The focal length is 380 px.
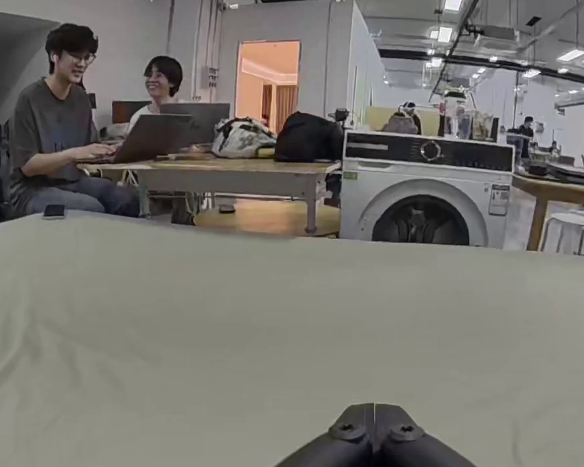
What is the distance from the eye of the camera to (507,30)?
6.439 m

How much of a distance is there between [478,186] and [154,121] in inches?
44.91

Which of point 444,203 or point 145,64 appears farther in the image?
point 145,64

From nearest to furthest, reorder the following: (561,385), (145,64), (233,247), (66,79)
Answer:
(561,385)
(233,247)
(66,79)
(145,64)

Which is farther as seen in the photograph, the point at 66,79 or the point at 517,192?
the point at 66,79

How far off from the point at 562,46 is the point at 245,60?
6737 mm

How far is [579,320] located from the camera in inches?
19.55

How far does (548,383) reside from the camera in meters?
0.353

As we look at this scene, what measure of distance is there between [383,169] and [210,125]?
2.542ft

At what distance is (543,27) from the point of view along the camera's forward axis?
627.8cm

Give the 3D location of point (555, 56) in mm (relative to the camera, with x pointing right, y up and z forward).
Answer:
(5590, 4068, 6306)

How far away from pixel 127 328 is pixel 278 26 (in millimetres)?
6388

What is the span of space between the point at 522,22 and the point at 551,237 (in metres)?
7.361

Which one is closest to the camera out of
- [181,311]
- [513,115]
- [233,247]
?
[181,311]

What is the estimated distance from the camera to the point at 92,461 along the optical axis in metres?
0.274

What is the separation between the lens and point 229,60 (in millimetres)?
6111

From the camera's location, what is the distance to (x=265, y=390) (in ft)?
1.271

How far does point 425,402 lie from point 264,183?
0.974 meters

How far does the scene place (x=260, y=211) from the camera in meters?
1.934

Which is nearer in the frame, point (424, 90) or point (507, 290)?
point (507, 290)

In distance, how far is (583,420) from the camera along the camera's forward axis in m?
0.280

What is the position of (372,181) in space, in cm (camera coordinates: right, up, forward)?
(26.7, 17.7, 124.3)

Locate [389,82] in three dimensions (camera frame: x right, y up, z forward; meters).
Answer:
(1.973, 3.246, 7.451)
